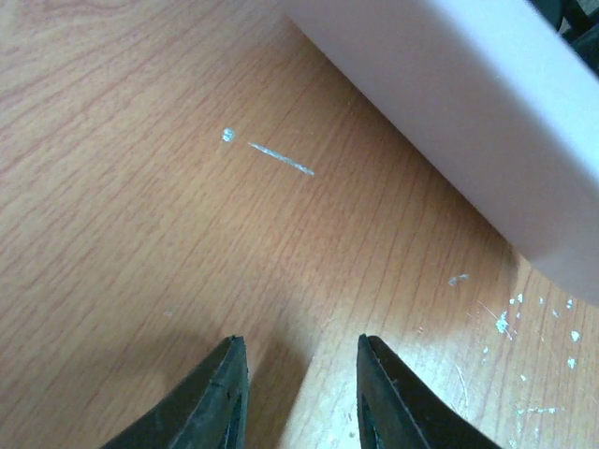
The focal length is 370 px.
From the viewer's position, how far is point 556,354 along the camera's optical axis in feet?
0.490

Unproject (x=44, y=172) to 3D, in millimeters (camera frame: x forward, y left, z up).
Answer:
(93, 65, 14)

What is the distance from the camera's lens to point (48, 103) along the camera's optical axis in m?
0.098

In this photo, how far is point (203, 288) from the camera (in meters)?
0.101

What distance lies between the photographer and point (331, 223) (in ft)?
0.406

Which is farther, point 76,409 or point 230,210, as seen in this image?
point 230,210

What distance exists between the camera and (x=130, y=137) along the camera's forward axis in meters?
0.104

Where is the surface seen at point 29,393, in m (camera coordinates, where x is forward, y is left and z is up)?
(0.079, 0.059, -0.037)

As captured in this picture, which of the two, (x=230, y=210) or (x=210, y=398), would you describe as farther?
(x=230, y=210)

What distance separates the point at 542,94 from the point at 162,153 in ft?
0.323

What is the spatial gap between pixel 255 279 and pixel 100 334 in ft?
0.138

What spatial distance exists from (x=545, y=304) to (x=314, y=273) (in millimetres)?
110

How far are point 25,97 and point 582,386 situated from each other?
0.222m

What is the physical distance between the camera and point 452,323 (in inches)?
5.20

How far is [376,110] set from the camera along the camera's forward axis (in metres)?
0.147

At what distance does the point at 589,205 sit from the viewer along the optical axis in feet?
0.306

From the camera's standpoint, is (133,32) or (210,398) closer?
(210,398)
